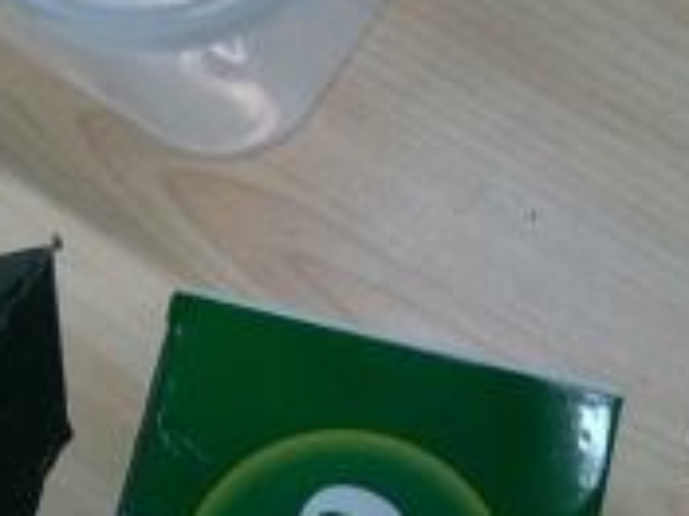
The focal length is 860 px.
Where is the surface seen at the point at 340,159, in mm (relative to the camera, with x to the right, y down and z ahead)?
(-1, -26, 221)

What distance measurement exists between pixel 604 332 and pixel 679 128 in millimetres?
57

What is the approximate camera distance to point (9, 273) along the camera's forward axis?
8.9 centimetres

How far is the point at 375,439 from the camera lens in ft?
0.447

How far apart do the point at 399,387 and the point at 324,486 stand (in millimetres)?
19

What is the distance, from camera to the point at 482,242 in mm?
219

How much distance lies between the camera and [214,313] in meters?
0.138

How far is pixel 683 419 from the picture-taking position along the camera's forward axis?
215mm

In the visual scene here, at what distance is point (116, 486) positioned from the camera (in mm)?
208

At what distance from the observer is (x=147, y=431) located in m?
0.136

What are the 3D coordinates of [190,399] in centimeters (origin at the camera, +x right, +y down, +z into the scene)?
(-2.5, 2.3, 13.7)

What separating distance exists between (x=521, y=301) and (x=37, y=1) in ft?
0.493

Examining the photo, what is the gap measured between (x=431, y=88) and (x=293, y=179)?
0.043 meters

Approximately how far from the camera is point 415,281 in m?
0.218

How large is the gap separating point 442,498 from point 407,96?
119 mm

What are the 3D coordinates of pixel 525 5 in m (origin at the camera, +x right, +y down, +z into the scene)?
(0.048, -0.067, 0.228)

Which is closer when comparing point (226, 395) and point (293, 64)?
point (226, 395)

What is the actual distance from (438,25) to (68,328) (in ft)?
0.409

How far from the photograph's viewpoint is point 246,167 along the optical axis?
8.69 inches

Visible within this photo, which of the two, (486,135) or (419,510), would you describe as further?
(486,135)

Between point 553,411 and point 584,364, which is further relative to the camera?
point 584,364
